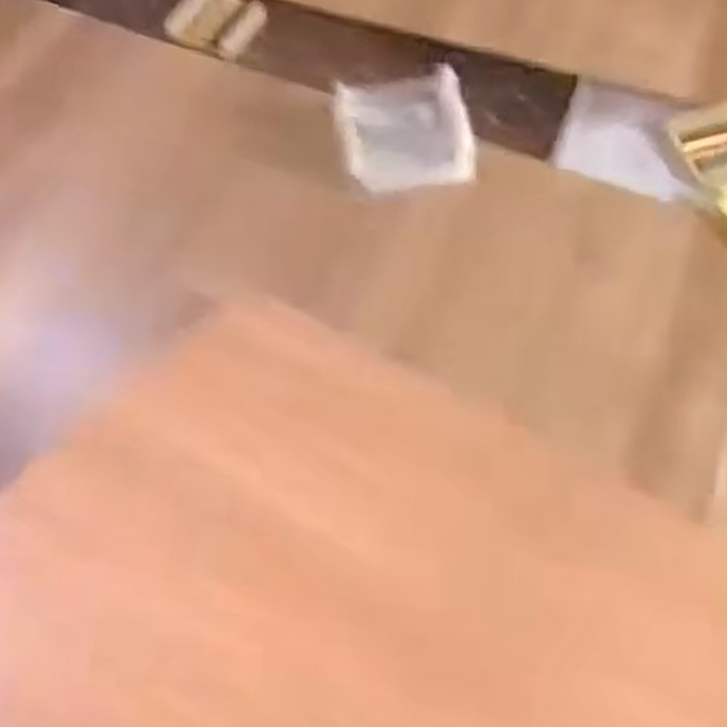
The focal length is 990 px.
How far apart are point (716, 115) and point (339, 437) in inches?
17.66

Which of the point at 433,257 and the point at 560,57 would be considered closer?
the point at 433,257

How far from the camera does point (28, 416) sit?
0.744 meters

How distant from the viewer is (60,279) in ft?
2.547

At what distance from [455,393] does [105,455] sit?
24.2 centimetres

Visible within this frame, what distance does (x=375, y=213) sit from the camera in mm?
797

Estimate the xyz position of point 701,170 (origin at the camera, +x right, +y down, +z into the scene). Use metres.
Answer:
(0.284, -0.162, 0.815)

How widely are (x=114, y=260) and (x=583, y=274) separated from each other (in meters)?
0.372

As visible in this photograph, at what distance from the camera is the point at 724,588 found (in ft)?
1.972

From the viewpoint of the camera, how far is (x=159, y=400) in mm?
655

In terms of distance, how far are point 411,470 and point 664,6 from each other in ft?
1.811

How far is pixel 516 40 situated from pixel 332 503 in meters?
0.507

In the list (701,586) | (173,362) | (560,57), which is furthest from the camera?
(560,57)

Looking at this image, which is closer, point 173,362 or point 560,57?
point 173,362

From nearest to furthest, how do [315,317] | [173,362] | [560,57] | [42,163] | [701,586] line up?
[701,586] → [173,362] → [315,317] → [42,163] → [560,57]

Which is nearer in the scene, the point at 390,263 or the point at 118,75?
the point at 390,263

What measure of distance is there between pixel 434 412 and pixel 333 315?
0.113m

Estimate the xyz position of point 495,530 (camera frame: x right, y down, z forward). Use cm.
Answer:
(8.6, 10.7, 64.9)

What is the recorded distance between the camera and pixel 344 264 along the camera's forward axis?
77.2cm

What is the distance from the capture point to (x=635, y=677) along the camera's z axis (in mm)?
596

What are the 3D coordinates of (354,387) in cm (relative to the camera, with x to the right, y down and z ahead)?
(-0.6, 1.6, 69.9)

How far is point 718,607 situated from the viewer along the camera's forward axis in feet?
1.962

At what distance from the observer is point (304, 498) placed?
657 mm
